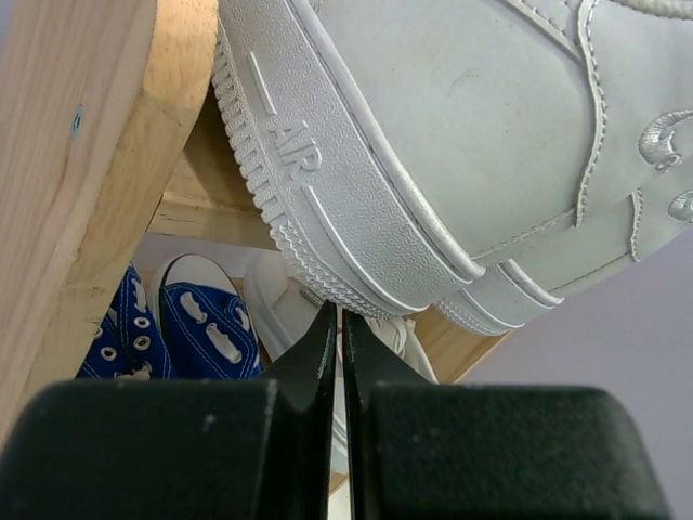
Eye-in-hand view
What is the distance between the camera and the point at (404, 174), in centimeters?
10.1 centimeters
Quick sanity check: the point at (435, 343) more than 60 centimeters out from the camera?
no
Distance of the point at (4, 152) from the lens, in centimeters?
19.4 centimeters
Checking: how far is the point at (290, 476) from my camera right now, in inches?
1.7 inches
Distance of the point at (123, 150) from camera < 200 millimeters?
yes
